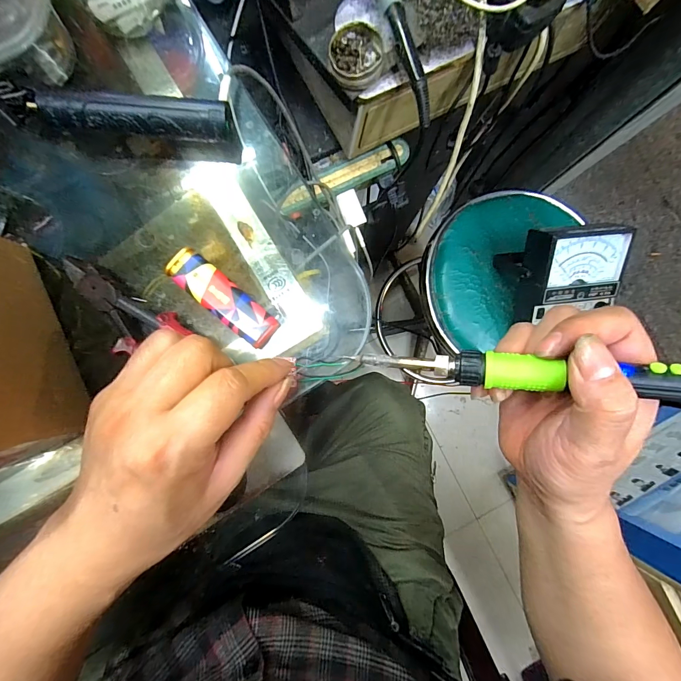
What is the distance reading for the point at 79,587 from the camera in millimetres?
178

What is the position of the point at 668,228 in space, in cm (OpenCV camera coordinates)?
(116.6, -39.9, 123.0)

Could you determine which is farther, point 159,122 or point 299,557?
point 299,557

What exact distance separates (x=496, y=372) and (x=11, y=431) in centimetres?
25.1

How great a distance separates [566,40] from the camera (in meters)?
0.40

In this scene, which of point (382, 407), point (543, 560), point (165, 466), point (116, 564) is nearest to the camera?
point (165, 466)

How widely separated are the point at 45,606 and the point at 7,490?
9.2 centimetres

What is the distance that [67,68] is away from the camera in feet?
0.79

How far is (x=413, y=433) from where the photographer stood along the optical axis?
0.50 meters

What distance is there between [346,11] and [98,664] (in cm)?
73.1

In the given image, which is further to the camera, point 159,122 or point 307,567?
point 307,567

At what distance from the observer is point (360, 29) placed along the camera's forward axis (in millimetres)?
290

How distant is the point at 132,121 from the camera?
0.22 metres

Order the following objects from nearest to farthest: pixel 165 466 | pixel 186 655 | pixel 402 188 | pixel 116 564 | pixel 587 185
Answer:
pixel 165 466 < pixel 116 564 < pixel 186 655 < pixel 402 188 < pixel 587 185

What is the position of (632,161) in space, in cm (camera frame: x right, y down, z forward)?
(104.8, -64.2, 124.1)

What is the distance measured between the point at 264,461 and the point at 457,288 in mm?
369

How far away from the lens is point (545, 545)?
0.861ft

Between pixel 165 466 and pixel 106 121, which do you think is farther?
pixel 106 121

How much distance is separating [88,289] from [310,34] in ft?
0.91

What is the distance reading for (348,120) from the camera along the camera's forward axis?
0.35m

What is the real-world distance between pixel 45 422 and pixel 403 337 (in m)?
0.90

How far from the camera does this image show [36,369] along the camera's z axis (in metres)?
0.19

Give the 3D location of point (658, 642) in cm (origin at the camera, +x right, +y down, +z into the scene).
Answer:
(24.1, 22.8, 26.1)
